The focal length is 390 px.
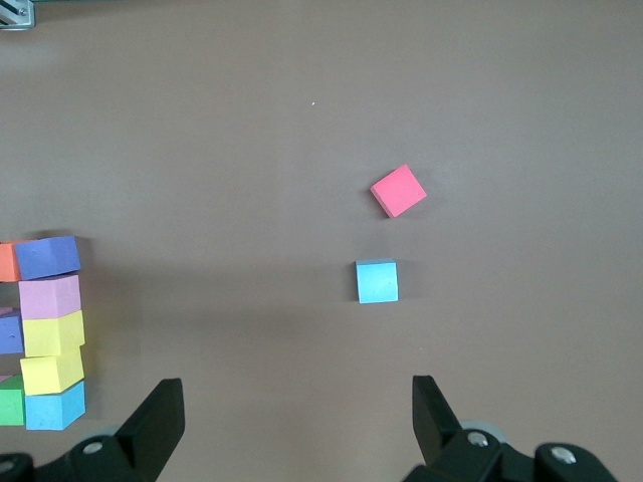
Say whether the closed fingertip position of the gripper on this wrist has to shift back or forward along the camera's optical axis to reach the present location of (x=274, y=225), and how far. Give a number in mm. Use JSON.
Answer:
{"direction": "forward", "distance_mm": 491}

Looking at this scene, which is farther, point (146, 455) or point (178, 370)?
point (178, 370)

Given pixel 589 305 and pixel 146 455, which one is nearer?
pixel 146 455

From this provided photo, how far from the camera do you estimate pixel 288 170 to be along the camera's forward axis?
25.46 inches

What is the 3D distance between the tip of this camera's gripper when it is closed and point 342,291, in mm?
496

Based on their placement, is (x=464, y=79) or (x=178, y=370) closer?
(x=464, y=79)

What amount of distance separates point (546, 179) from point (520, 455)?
2.050ft

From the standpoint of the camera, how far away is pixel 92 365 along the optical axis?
69.1cm

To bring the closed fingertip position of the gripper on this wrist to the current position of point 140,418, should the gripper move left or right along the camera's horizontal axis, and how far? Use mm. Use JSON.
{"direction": "left", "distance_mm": 45}

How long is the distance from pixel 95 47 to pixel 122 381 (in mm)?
579

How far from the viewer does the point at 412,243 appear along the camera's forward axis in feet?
2.12

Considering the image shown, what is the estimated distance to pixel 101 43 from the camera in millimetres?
647

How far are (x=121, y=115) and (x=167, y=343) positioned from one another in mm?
400

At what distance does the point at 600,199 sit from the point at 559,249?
0.10 meters

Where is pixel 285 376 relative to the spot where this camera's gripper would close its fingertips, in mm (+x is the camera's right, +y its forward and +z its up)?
(-55, 509, -172)

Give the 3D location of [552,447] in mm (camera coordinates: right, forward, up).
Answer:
(58, 98, -52)

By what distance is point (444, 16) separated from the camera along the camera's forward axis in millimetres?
615

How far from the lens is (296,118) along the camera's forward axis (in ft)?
2.10

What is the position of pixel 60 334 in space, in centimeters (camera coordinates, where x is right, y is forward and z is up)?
(-43.4, 63.4, -15.2)

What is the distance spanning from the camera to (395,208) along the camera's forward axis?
586mm

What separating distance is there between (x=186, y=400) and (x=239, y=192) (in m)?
0.38

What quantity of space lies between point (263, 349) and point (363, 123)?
0.42 m

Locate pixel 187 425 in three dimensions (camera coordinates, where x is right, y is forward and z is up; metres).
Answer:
(-0.244, 0.689, -0.326)

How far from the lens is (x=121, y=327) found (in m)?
0.68

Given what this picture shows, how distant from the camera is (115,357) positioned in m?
0.69
